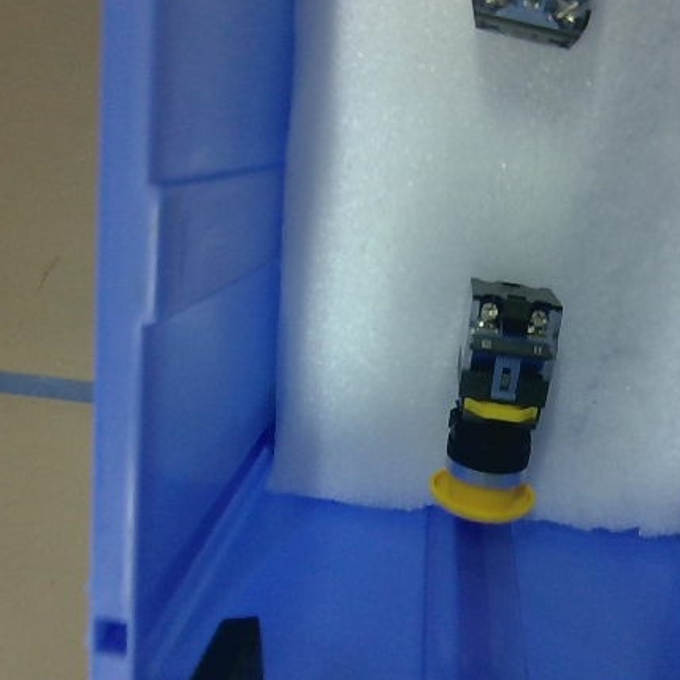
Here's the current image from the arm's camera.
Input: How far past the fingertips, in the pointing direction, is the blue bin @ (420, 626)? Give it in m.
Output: Close to 0.064 m.
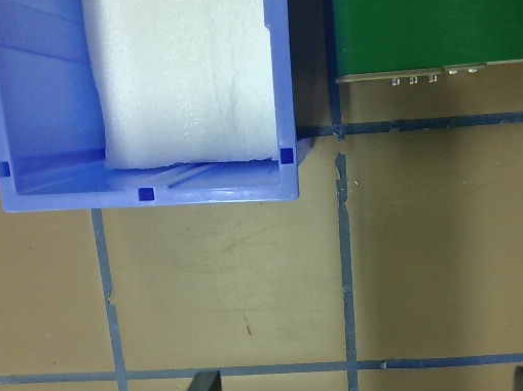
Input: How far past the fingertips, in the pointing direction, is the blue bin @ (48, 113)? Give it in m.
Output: Close to 0.205 m.
